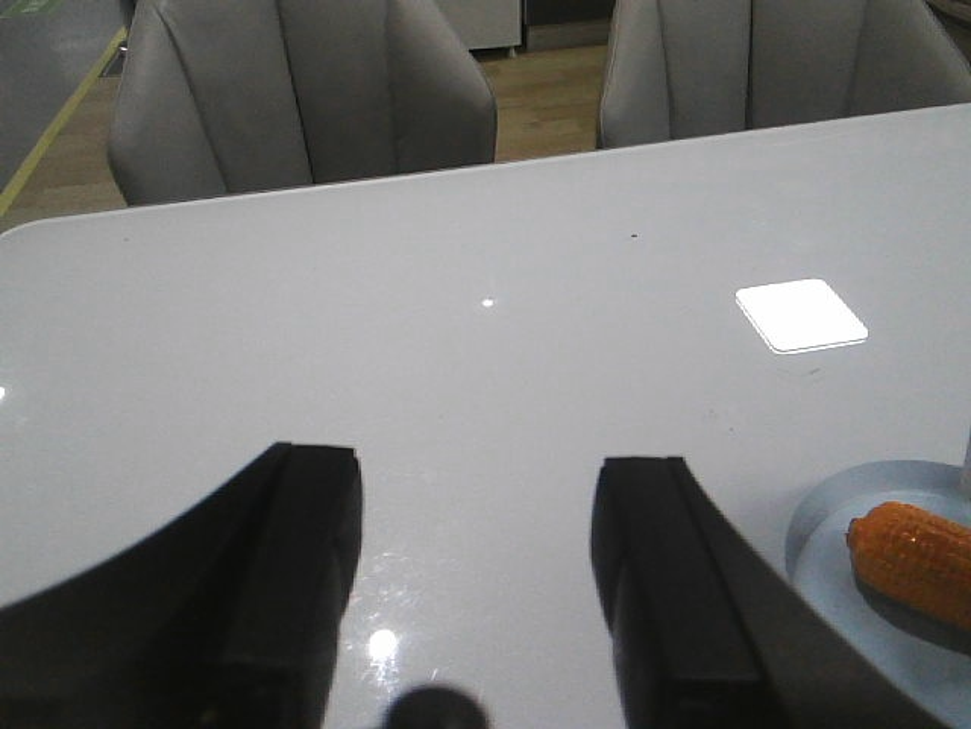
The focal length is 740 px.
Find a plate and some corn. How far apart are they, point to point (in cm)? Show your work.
Plate: pixel (926, 656), depth ≈ 38.0 cm
Corn: pixel (908, 553), depth ≈ 38.7 cm
Offset across the image ≈ 5.1 cm
Depth offset = 38.7 - 38.0 = 0.7 cm
Distance = √(offset across the image² + depth offset²) = √(5.1² + 0.7²) = 5.1 cm
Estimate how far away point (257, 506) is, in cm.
9.5
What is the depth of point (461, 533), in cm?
45.5
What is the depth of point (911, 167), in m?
0.79
